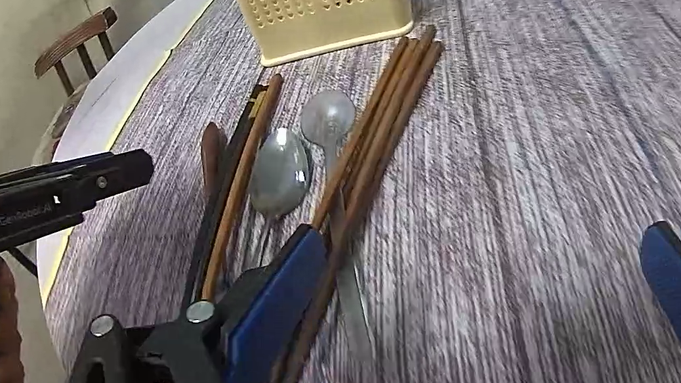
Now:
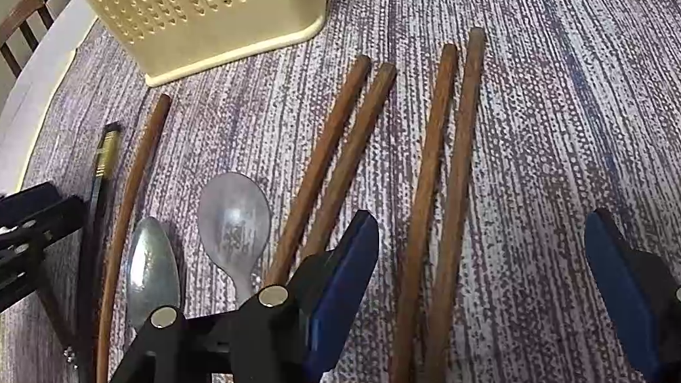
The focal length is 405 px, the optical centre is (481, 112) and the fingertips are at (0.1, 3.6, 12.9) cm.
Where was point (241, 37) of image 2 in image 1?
[352, 30]
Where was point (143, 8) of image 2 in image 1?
[279, 0]
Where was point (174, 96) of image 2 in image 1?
[290, 72]
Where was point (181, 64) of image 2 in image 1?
[299, 48]
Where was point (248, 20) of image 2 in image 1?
[360, 17]
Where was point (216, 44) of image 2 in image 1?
[332, 34]
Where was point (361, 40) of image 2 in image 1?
[443, 35]
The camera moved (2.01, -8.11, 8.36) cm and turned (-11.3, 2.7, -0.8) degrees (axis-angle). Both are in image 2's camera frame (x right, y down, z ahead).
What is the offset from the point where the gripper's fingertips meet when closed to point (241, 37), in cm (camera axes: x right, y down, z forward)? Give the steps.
In image 1: (352, 30)
Lens distortion: large, but it mostly cancels out here
With the camera's turn undone = (352, 30) rotated by (11.3, -2.7, 0.8) degrees = (323, -62)
Parallax in y = -62 - 37 = -99 px
Pixels from centre = -62 - 112 = -174 px
Depth = (focal length * move down - pixels from centre * move ahead) / parallax = (405 * (-8.11) - (-174) * 8.36) / (-99) = (-3284.55 - (-1454.64)) / (-99) = -1829.91 / (-99) = 18.5 cm
Right of the camera ~ -12.8 cm
Down from the camera ~ -4.0 cm
From the fingertips = (right, down, depth) - fingertips = (-12.8, -4.0, 18.5) - (0.1, 3.6, 12.9) = (-12.9, -7.6, 5.6) cm
If I closed now, would that point be between the fingertips? no
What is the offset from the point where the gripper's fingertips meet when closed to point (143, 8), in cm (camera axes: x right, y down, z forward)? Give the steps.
In image 1: (279, 0)
Lens distortion: too large to triangulate
Estimated depth ~ 15.4 cm
Right of the camera ~ -18.1 cm
Down from the camera ~ -5.6 cm
From the fingertips = (right, down, depth) - fingertips = (-18.1, -5.6, 15.4) - (0.1, 3.6, 12.9) = (-18.2, -9.2, 2.5) cm
If I closed now, would that point be between the fingertips? no
